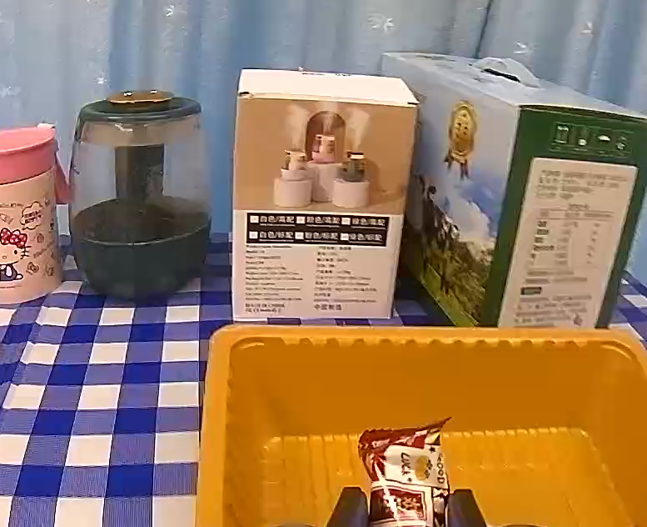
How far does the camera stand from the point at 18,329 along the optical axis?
0.46 metres

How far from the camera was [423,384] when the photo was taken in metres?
0.37

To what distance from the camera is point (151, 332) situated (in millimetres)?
479

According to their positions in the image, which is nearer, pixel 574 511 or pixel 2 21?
pixel 574 511

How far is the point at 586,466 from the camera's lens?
357mm

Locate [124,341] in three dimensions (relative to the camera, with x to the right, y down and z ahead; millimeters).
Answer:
(-155, 56, 463)

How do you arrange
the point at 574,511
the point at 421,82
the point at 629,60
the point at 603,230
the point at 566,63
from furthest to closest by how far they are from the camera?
the point at 629,60 → the point at 566,63 → the point at 421,82 → the point at 603,230 → the point at 574,511

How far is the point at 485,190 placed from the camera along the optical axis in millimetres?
422

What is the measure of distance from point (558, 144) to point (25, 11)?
2.240 feet

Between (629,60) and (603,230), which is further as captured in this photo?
(629,60)

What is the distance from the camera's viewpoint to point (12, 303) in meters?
0.50

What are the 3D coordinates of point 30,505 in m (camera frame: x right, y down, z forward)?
(-0.171, 0.129, 0.306)

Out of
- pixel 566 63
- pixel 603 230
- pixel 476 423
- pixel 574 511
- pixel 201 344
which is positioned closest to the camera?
pixel 574 511

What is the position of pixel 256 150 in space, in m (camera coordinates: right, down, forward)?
(-0.051, -0.084, 0.454)

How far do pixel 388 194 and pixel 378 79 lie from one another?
10.5 cm

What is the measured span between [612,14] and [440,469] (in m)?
0.71

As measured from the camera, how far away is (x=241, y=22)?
0.73m

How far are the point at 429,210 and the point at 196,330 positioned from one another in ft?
0.70

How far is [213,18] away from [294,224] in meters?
0.37

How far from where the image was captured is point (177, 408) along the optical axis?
15.64 inches

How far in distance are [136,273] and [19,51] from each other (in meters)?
0.45

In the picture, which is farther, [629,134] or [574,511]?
[629,134]

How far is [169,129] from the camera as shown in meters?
0.49
